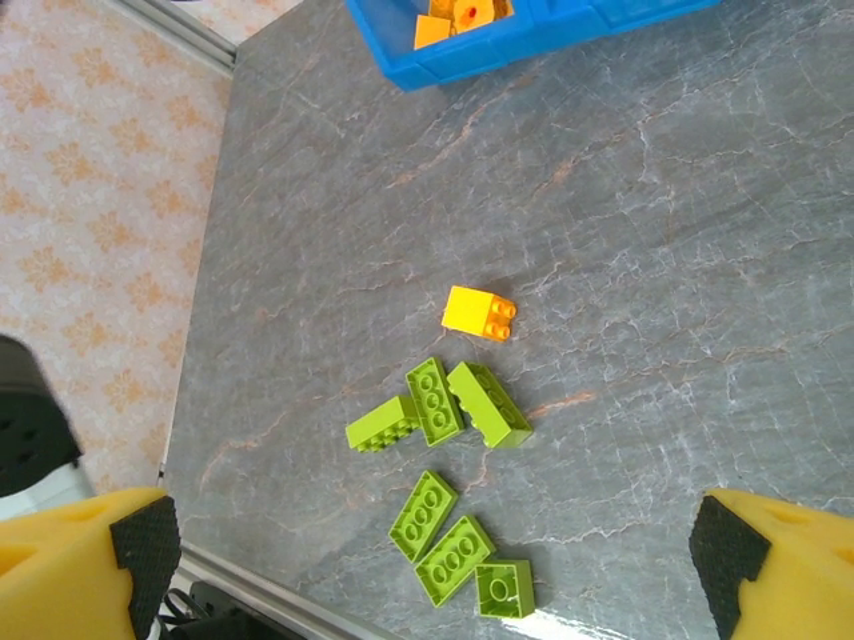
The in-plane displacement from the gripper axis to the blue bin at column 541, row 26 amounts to 8 centimeters to the right and 10 centimeters up.
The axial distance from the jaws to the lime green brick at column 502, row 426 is 21 centimeters.
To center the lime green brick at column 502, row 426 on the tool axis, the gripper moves 5 centimeters to the right and 15 centimeters down.
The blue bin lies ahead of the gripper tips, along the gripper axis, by 35 centimeters.
